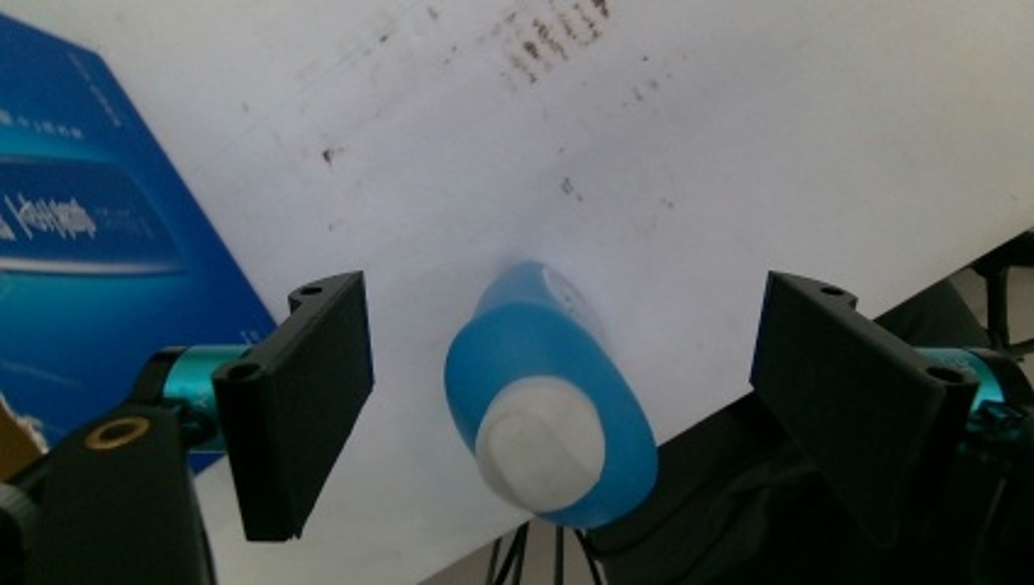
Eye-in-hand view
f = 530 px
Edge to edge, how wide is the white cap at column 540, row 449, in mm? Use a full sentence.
The span of the white cap at column 540, row 449 from edge to edge is 31 mm.
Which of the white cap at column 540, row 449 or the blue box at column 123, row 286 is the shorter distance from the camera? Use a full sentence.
Looking at the white cap at column 540, row 449 and the blue box at column 123, row 286, the camera sits closer to the white cap.
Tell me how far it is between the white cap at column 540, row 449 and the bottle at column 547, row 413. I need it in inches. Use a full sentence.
The direct distance between the white cap at column 540, row 449 and the bottle at column 547, row 413 works out to 0.3 in.
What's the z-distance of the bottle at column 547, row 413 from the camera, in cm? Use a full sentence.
From the lens, the bottle at column 547, row 413 is about 12.9 cm away.
